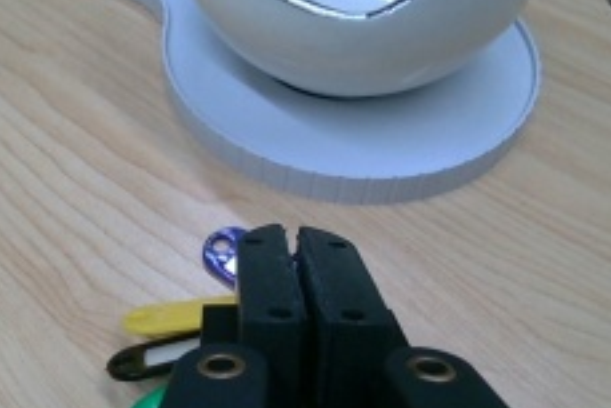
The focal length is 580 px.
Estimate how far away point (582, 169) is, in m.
0.24
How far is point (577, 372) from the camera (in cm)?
19.1
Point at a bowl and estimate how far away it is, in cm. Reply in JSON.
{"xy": [358, 14], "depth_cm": 17.8}
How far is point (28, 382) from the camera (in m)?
0.19
